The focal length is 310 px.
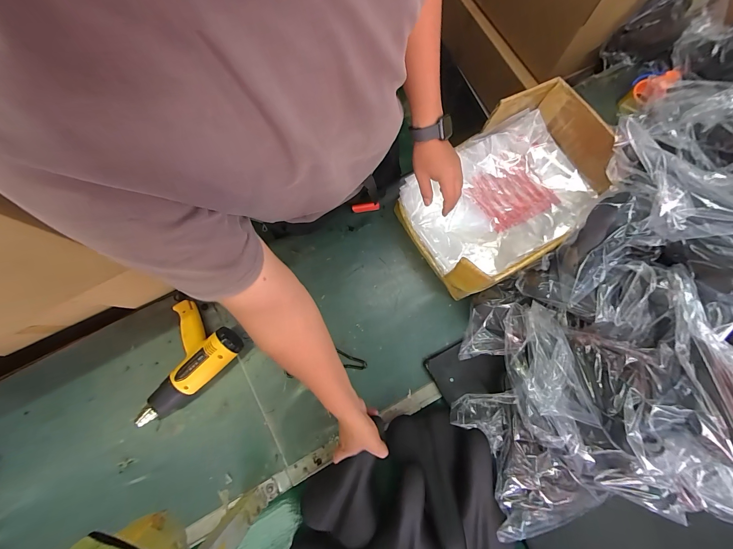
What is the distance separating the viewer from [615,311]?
55.1cm

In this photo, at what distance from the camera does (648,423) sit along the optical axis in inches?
18.56

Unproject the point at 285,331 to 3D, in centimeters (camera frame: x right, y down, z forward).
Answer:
(-11.2, 7.8, 42.9)

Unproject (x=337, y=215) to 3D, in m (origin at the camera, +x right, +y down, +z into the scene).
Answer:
(-0.076, -0.155, 0.823)

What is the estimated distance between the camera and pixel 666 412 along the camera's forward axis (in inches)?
18.61

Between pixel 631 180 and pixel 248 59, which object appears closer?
pixel 248 59

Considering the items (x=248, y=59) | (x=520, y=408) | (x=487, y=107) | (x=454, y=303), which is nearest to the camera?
(x=248, y=59)

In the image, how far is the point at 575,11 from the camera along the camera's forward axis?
86.4cm

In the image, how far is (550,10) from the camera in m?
0.928

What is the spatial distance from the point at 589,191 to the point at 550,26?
0.600 metres

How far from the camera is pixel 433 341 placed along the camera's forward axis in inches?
29.81

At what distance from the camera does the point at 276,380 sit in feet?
2.467

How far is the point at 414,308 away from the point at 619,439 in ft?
1.435

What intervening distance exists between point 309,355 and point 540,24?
120.4 centimetres

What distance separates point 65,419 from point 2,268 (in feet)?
2.153

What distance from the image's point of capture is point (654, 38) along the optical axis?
2.852ft

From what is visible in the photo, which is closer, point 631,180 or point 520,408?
point 631,180

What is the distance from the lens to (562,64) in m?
0.960

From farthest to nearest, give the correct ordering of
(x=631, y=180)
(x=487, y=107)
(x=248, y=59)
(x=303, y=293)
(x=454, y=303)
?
(x=487, y=107) > (x=454, y=303) > (x=631, y=180) > (x=303, y=293) > (x=248, y=59)

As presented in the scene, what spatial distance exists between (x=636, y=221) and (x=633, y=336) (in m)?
0.213

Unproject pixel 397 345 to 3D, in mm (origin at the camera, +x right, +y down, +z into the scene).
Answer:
(75, 173, 758)

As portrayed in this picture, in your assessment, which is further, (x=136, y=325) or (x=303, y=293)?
(x=136, y=325)

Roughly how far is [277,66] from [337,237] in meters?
0.610
